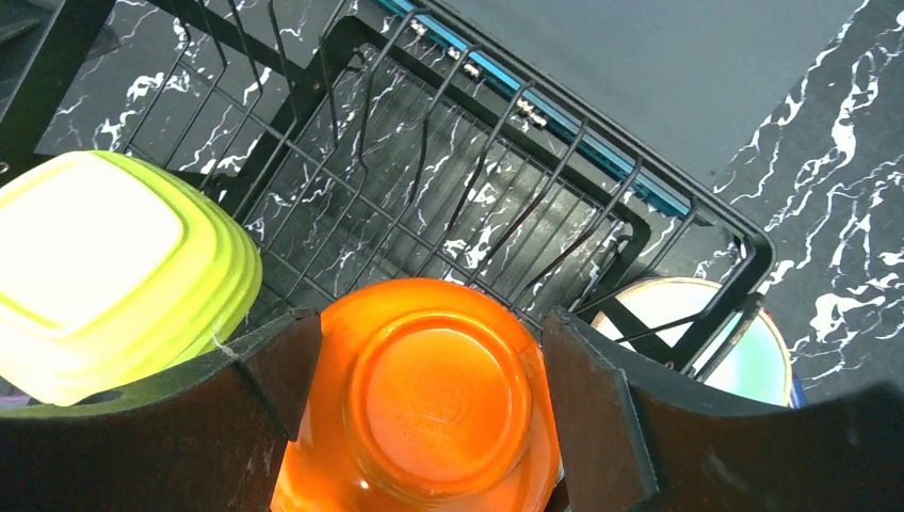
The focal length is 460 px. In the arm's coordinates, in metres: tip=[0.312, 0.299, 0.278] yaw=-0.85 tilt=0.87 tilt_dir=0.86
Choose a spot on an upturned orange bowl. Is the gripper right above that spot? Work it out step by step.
Upturned orange bowl: at (426, 405)
Spot straight below the gripper: (428, 315)
Offset right in the image ≈ 0.003 m
Offset up in the image ≈ -0.024 m
Image right, in the arm's axes = (cos(yaw), sin(yaw)) = (cos(-0.85), sin(-0.85)) = (0.660, -0.751)
Image up, in the arm's axes = (-sin(yaw), cos(yaw)) = (0.751, 0.660)
Move = offset right × image right + offset up × image up = 0.003 × (0.660, -0.751) + (-0.024) × (0.751, 0.660) = (-0.016, -0.018) m
Goal = tip + move = (0.312, 0.299) + (-0.016, -0.018) = (0.296, 0.281) m
Length of the move = √((-0.016)² + (-0.018)²) = 0.024 m
Lined up (within 0.02 m)? 0.024 ≥ 0.02, so no
